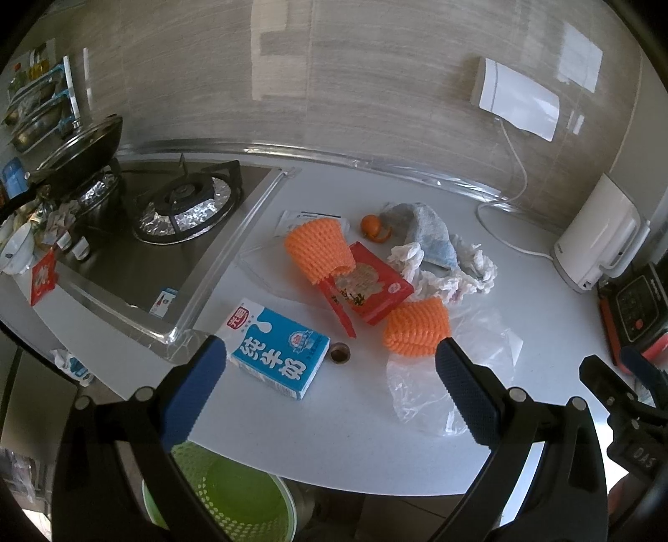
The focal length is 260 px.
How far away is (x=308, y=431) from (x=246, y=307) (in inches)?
5.66

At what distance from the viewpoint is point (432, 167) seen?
0.513m

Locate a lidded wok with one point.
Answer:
(79, 154)

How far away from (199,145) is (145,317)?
0.531 m

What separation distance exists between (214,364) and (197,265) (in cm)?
28.0

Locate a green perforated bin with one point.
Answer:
[220, 495]

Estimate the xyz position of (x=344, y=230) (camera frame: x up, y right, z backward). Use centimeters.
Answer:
(6.5, 2.3, -40.4)

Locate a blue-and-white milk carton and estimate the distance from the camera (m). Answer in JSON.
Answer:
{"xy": [277, 354], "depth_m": 0.231}

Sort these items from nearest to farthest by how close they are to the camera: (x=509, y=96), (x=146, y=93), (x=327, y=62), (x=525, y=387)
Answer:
(x=525, y=387) → (x=509, y=96) → (x=327, y=62) → (x=146, y=93)

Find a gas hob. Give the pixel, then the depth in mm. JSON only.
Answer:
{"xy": [183, 208], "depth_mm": 371}

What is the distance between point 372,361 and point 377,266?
0.121 metres

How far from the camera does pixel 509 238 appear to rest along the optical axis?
0.448 metres

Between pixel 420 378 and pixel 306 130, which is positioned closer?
pixel 420 378

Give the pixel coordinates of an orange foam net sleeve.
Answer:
[319,250]

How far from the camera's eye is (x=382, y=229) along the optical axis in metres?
0.400

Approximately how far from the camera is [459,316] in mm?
319

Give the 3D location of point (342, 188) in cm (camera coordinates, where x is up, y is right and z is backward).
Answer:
(16.7, 2.5, -49.4)

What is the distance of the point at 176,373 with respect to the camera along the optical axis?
0.074 meters

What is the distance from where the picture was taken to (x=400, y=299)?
29.3cm

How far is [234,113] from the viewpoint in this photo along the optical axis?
1.664 feet

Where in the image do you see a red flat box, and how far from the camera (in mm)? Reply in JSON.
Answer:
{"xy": [368, 287], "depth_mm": 312}

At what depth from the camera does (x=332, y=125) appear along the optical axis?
1.632 feet

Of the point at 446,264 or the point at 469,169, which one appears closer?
the point at 446,264
